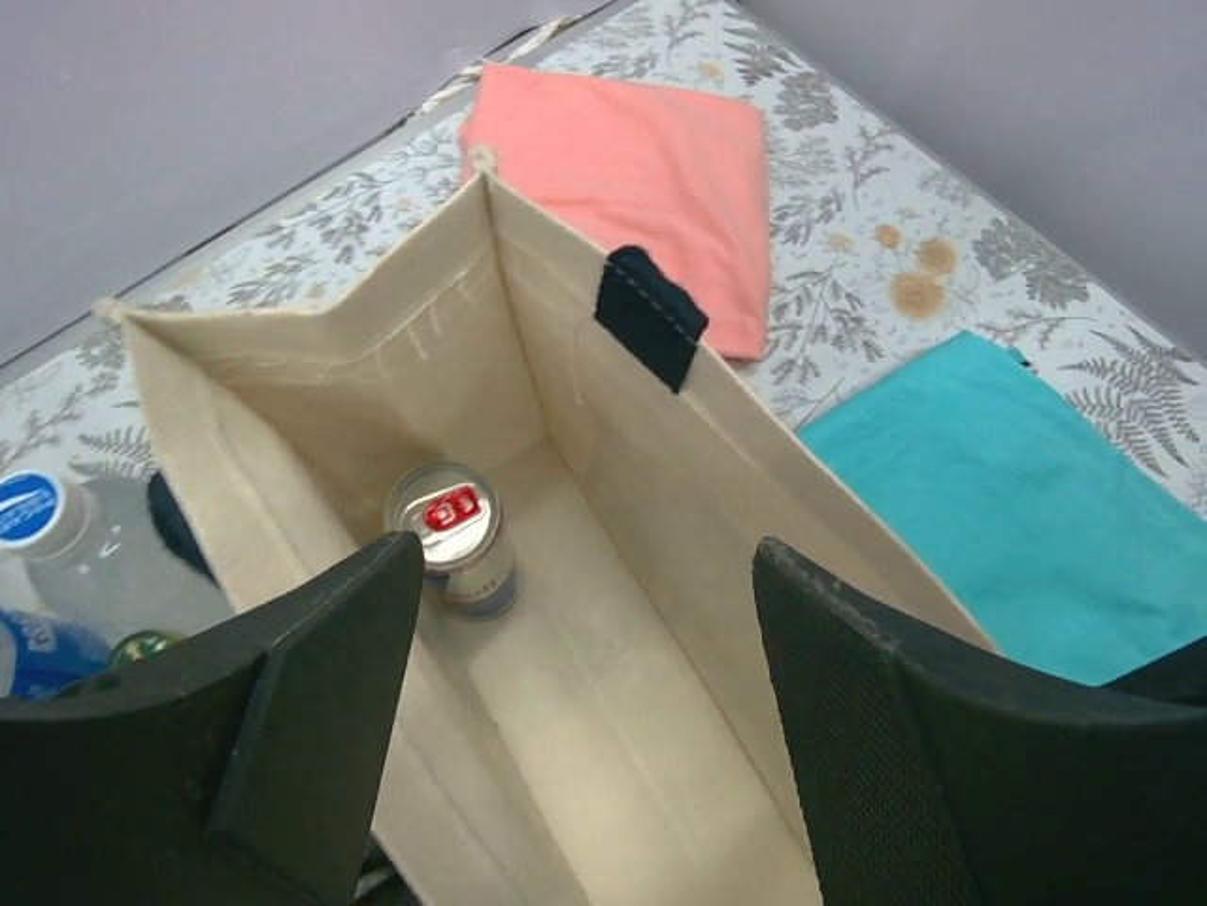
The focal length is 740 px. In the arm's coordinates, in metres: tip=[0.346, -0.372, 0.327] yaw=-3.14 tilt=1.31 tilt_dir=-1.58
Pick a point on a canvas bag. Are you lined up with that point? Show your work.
Canvas bag: pixel (589, 754)
Going straight down, the gripper lands at: (567, 709)
Gap right in the picture ~ 0.012 m
Gap up in the picture ~ -0.024 m
Picture right, in the arm's axes = (cos(yaw), sin(yaw)) = (cos(-3.14), sin(-3.14)) = (-1.000, -0.002)
Picture up, in the arm's axes = (-sin(yaw), cos(yaw)) = (0.002, -1.000)
Move = gap right * picture right + gap up * picture up = 0.012 * (-1.000, -0.002) + (-0.024) * (0.002, -1.000) = (-0.012, 0.024) m
Goal = tip + move = (0.346, -0.372) + (-0.012, 0.024) = (0.334, -0.348) m
Length of the move = sqrt((-0.012)**2 + 0.024**2) = 0.027 m
Lined up (within 0.02 m)? 0.027 >= 0.02, so no
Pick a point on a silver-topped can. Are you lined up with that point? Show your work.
Silver-topped can: pixel (442, 501)
Going straight down, the gripper lands at: (567, 709)
Gap right in the picture ~ -0.059 m
Gap up in the picture ~ 0.074 m
Picture right, in the arm's axes = (cos(yaw), sin(yaw)) = (cos(-3.14), sin(-3.14)) = (-1.000, -0.002)
Picture up, in the arm's axes = (-sin(yaw), cos(yaw)) = (0.002, -1.000)
Move = gap right * picture right + gap up * picture up = -0.059 * (-1.000, -0.002) + 0.074 * (0.002, -1.000) = (0.059, -0.074) m
Goal = tip + move = (0.346, -0.372) + (0.059, -0.074) = (0.405, -0.446) m
Length of the move = sqrt(0.059**2 + (-0.074)**2) = 0.095 m
Lined up (within 0.02 m)? 0.095 >= 0.02, so no
